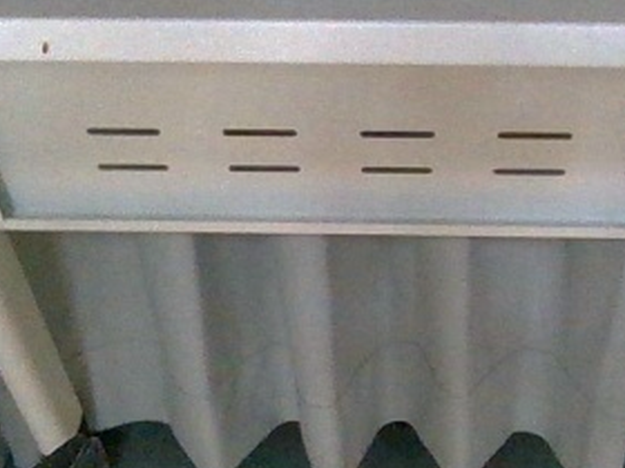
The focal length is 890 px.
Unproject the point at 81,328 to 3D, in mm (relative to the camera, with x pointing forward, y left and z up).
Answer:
(767, 195, -81)

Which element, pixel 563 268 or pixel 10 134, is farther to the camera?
pixel 563 268

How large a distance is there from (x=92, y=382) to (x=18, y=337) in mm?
147

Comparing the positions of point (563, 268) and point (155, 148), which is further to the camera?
point (563, 268)

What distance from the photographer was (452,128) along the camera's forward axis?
540 millimetres

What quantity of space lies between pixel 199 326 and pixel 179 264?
0.06 meters

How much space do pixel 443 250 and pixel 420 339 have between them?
0.10 meters

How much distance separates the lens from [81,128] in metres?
0.56

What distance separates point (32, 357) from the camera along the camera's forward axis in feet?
2.22

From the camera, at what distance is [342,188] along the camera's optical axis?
57.7 cm

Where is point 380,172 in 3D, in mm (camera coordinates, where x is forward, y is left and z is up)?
(573, -44, 39)

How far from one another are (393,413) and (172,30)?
1.622ft

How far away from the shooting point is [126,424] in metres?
0.85

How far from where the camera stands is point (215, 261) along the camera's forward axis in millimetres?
719

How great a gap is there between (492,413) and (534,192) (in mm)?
275

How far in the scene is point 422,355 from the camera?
29.77 inches

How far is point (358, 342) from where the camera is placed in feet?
2.43

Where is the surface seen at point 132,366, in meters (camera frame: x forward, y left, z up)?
(0.785, 0.155, -0.116)

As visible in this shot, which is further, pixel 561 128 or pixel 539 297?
pixel 539 297

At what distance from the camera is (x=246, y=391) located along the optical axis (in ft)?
2.60

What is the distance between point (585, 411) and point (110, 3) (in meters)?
0.53
